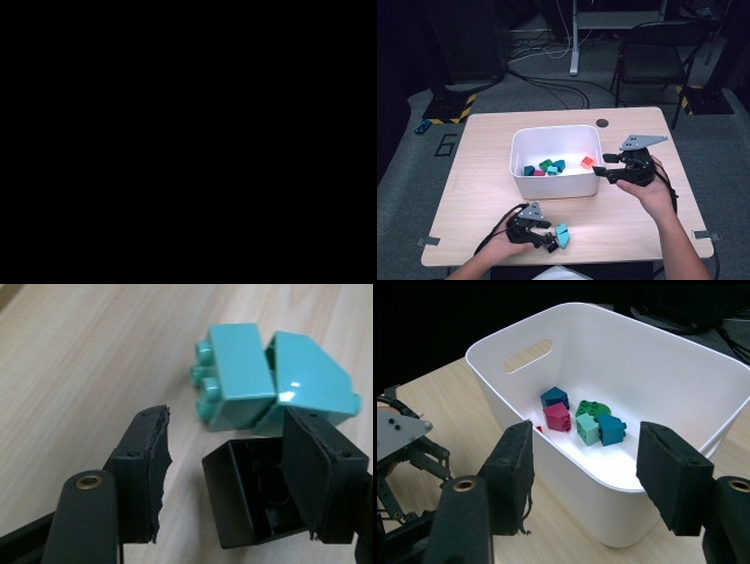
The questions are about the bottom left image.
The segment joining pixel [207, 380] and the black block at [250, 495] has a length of 4.2 centimetres.
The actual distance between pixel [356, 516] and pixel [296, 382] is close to 5.4 centimetres.
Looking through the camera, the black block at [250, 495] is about 9.6 centimetres away.
